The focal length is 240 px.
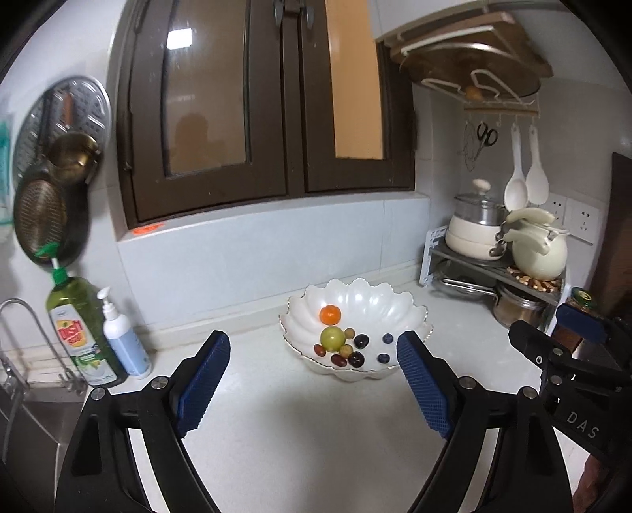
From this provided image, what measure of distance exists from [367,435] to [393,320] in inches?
10.45

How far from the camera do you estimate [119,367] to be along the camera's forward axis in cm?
33.4

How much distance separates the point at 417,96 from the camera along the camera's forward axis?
1.764 ft

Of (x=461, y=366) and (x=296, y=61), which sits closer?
(x=461, y=366)

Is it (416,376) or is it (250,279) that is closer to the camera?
(416,376)

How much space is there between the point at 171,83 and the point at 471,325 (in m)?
0.866

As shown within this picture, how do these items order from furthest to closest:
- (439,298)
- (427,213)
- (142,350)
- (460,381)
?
(427,213), (439,298), (142,350), (460,381)

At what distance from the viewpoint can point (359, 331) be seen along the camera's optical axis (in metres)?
0.492

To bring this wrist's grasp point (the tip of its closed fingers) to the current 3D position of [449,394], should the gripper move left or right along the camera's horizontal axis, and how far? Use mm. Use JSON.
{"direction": "right", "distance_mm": 47}

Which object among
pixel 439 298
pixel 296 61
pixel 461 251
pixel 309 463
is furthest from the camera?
pixel 439 298

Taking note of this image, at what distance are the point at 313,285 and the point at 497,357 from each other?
446 mm

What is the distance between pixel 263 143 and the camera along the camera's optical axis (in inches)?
18.25

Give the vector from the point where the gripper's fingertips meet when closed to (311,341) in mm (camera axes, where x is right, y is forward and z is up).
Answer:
(-3, 331, -109)

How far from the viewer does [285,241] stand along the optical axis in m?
0.498

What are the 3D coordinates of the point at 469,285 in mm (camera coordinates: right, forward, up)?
(390, 516, -43)

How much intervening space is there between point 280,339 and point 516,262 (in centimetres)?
58.2

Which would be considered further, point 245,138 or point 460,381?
point 245,138

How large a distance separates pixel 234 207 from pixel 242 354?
0.302 metres

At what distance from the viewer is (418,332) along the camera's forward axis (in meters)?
0.416

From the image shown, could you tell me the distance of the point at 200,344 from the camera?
0.469 m

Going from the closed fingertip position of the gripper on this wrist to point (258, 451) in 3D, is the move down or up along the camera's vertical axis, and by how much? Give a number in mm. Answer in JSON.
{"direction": "down", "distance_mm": 219}

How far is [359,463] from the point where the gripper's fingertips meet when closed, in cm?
25.5

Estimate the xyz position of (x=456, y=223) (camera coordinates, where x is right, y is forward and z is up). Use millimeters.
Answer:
(360, 527, 113)

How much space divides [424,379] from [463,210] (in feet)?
1.851

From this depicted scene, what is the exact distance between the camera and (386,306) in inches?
20.56

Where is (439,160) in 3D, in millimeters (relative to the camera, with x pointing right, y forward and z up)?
(370, 589, 317)

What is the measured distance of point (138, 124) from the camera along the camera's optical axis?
1.084ft
